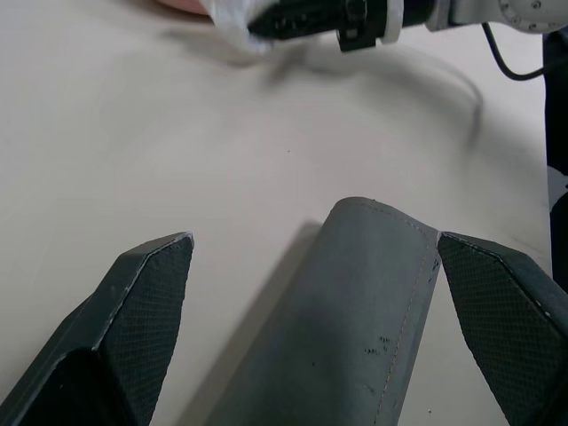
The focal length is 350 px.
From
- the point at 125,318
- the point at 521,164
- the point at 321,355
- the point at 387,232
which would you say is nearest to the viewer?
the point at 125,318

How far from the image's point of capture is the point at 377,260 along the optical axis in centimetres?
15.7

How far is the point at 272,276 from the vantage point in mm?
180

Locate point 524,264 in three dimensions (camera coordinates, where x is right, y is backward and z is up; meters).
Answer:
(0.050, -0.072, -0.010)

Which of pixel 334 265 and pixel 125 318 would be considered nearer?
pixel 125 318

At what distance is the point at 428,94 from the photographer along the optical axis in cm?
31.3

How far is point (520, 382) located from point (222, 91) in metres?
0.26

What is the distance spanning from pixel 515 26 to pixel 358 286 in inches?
9.69

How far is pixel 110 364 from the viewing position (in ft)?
0.19

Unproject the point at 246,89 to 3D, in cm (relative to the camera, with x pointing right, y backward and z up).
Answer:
(-3.0, -27.8, 10.1)

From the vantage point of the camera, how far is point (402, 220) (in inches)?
6.71

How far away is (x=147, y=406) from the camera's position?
2.77 inches

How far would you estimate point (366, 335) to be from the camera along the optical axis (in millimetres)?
134

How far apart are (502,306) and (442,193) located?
179 millimetres

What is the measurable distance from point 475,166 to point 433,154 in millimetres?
33

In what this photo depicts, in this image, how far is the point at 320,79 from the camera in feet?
0.99

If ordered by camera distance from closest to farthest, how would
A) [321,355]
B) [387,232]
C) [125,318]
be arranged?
[125,318]
[321,355]
[387,232]

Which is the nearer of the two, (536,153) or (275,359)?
(275,359)

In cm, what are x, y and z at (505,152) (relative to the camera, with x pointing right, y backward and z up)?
(17.8, -27.8, 5.1)

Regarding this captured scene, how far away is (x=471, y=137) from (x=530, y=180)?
55 mm

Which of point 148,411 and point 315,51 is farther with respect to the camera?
point 315,51

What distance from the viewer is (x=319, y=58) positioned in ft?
1.06

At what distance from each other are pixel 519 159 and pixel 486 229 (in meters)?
0.10
